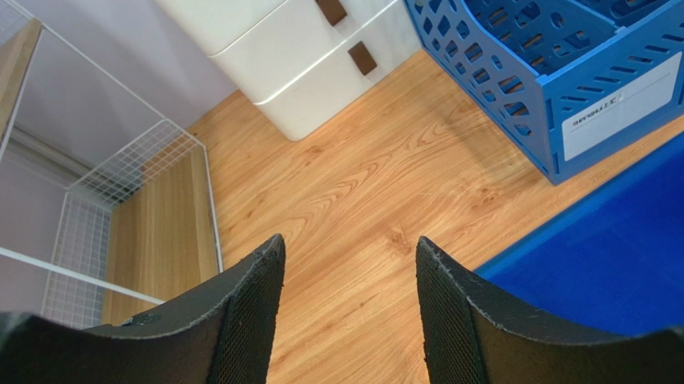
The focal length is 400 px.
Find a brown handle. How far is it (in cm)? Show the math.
Pixel: (361, 54)
Edge pixels: (355, 46), (371, 71)
Apparent size = √((371 - 355)² + (71 - 46)²) = 30 px
Physical size ≈ 3.5 cm
Distance = focal length · physical size / apparent size = 400 · 3.5 / 30 = 46.7 cm
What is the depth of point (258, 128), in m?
0.582
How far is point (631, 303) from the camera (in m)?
0.269
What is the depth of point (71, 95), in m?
0.576
